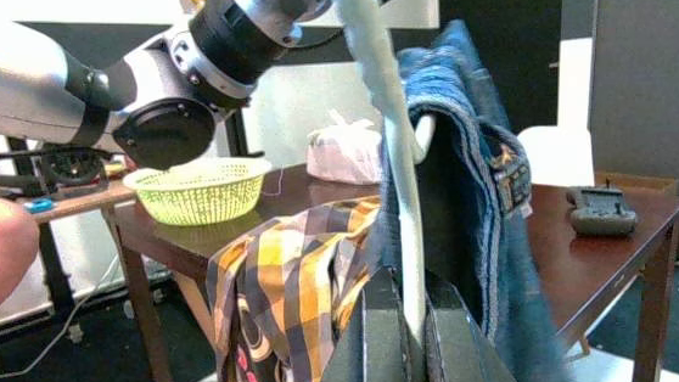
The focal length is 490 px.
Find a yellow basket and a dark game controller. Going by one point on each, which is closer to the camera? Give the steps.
Yellow basket: pixel (207, 191), depth ≈ 88.1 cm
Dark game controller: pixel (601, 215), depth ≈ 76.5 cm
Compare the depths: 76.5 < 88.1
Closer to the camera: dark game controller
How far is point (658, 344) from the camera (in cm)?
98.0
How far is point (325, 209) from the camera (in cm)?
76.2
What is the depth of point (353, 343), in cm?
7.7
